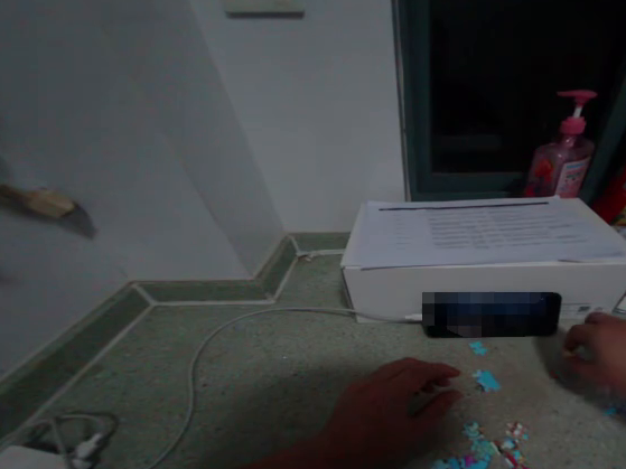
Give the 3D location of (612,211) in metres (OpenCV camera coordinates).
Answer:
(0.531, -0.069, 0.532)

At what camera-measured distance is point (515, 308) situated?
14.05 inches

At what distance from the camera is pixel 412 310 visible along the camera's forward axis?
40.8 centimetres

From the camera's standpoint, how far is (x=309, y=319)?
1.603 feet

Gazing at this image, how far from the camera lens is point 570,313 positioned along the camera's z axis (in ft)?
1.161

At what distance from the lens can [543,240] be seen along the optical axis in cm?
37.1

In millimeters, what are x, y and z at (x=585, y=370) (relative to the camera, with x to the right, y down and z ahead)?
(242, 158, 237)

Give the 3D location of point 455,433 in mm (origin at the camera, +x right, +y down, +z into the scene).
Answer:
(125, 244, 262)

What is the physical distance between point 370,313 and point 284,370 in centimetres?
13.4

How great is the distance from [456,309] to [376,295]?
103 millimetres

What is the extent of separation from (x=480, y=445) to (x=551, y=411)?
88 mm

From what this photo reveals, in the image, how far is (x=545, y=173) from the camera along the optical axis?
50.9 cm

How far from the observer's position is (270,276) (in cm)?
57.7

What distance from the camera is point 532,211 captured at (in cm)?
45.6

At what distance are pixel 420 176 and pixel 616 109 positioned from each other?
34.9 centimetres

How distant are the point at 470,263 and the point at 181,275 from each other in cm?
40.3

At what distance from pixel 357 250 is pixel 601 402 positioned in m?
0.345

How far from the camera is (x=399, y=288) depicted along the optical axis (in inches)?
15.66
